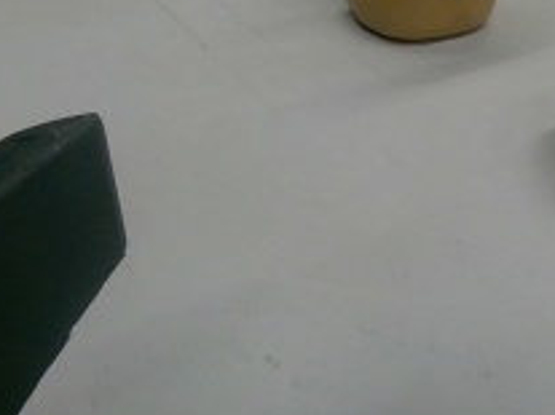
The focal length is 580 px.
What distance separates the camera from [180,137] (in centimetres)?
23.1

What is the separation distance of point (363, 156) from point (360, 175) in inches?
0.46

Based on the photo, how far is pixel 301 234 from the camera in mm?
191

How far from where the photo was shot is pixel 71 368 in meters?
0.16

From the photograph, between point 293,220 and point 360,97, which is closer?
point 293,220

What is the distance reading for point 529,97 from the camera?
10.02 inches

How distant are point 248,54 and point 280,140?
0.07 meters

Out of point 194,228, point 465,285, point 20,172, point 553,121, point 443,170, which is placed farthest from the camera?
point 553,121

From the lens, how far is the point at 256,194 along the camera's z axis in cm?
20.6

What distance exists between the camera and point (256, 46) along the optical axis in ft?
0.95

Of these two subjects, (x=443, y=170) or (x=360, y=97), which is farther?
(x=360, y=97)

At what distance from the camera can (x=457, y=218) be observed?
0.639ft

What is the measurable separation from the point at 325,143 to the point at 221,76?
69mm

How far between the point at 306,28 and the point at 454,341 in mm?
203

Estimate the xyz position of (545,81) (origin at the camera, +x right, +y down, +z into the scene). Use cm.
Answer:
(13.1, -6.2, 26.6)

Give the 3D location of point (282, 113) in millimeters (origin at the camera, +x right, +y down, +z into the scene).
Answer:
(3, -39, 244)

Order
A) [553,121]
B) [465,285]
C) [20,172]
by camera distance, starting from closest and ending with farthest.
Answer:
[20,172], [465,285], [553,121]

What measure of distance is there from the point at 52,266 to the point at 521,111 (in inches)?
8.75

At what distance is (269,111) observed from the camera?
24.6cm

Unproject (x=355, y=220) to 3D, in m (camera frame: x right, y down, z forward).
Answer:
(0.027, 0.004, 0.195)

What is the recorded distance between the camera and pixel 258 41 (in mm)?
295

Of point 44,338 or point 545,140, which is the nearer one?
point 44,338

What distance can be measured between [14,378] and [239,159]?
0.514 feet
